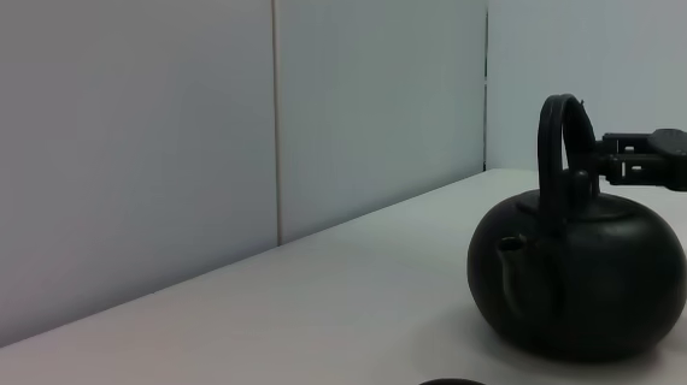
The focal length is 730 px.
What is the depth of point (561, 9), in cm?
90.6
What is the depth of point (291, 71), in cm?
66.4
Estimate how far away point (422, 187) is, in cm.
86.3
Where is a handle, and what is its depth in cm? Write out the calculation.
Pixel: (569, 189)
Opposite edges: (566, 94), (569, 213)
Size in the image = √((569 − 566)² + (213 − 94)²) = 119 px
Actual size ≈ 7.5 cm
Depth = focal length × actual size ÷ size in the image = 730 × 7.5 ÷ 119 = 46.0 cm
